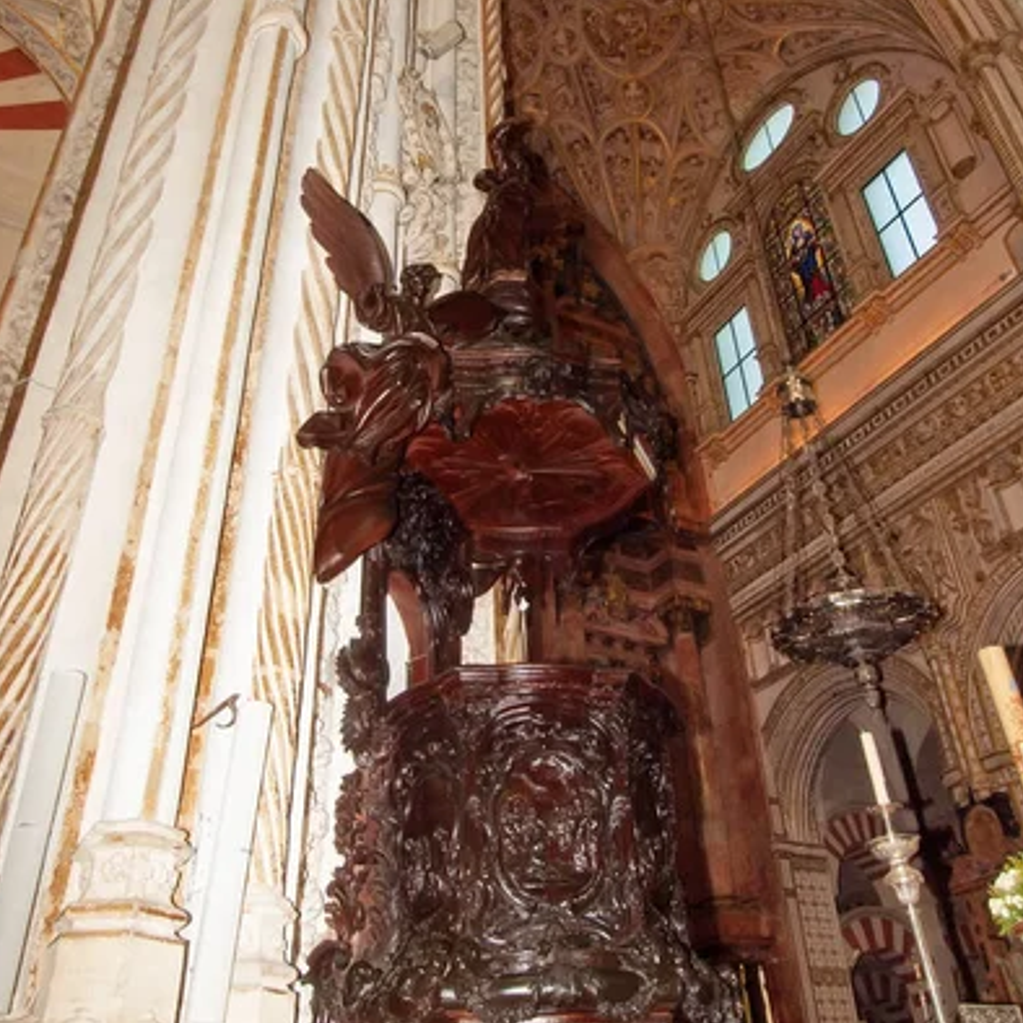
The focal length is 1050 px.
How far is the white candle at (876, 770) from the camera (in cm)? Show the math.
Edges: (866, 730), (885, 808)
Actual size ≈ 21.6 cm
Apparent size = √((885 − 866)² + (808 − 730)²) = 80 px
Distance = focal length × actual size ÷ apparent size = 1050 × 21.6 ÷ 80 = 283.5 cm
